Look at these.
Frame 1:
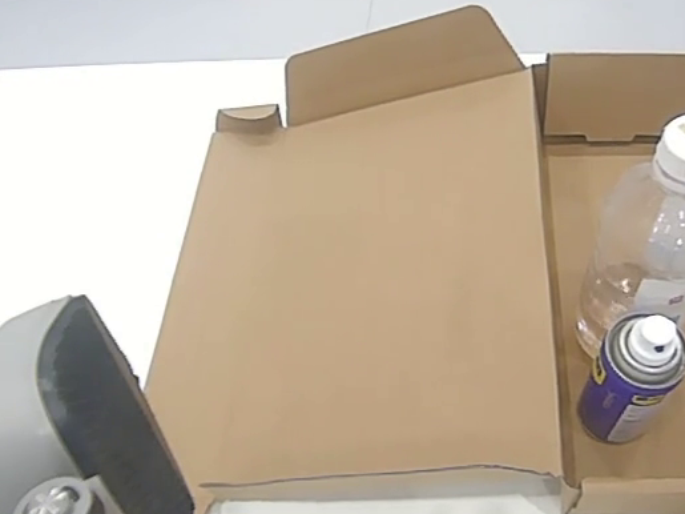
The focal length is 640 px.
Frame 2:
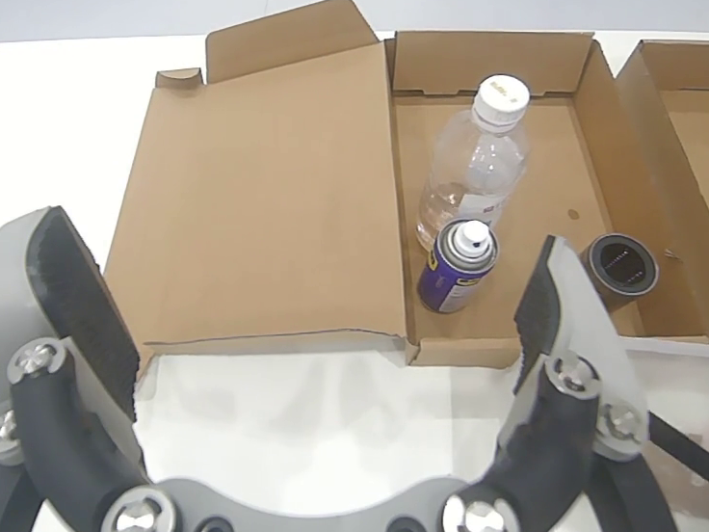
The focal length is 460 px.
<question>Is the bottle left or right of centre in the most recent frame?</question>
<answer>right</answer>
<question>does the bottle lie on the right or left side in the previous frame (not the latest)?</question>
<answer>right</answer>
